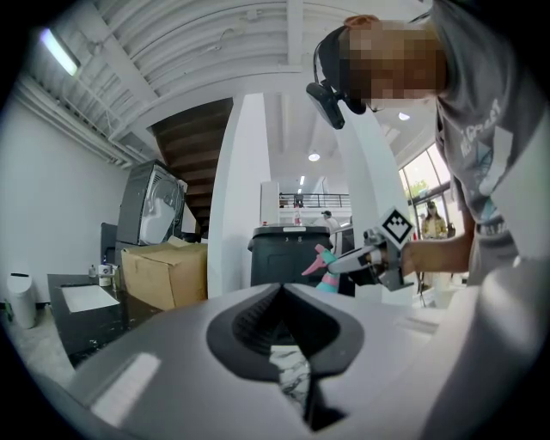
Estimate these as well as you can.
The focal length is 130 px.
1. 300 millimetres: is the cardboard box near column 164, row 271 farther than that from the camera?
yes
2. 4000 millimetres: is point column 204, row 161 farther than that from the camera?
no
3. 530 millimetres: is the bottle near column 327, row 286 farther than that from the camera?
no
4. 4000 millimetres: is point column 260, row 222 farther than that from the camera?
no
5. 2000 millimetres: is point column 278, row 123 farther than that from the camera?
yes
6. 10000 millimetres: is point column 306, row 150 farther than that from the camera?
no
